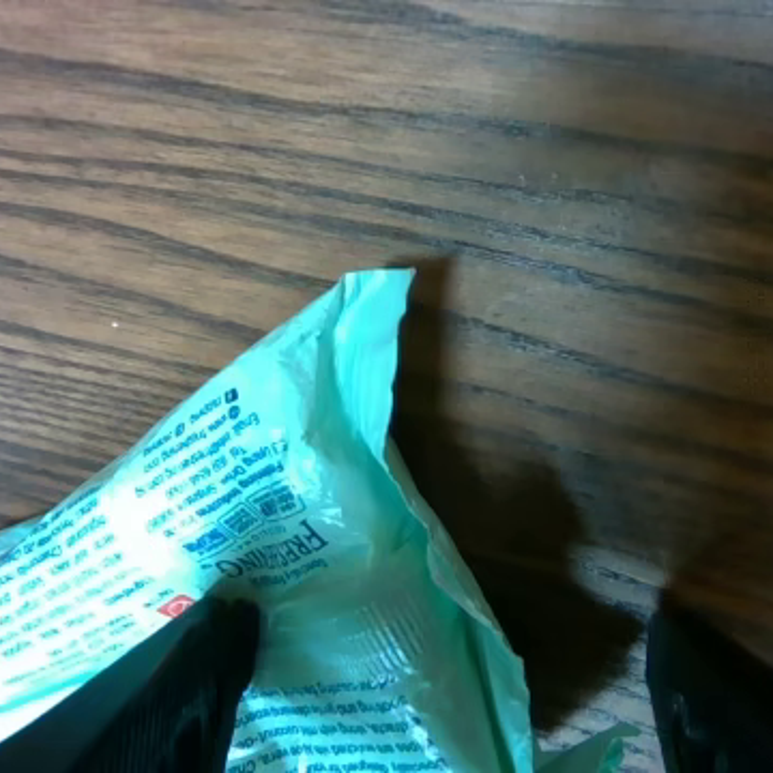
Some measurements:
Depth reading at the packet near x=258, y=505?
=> about 88mm
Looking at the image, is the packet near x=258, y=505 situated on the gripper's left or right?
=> left
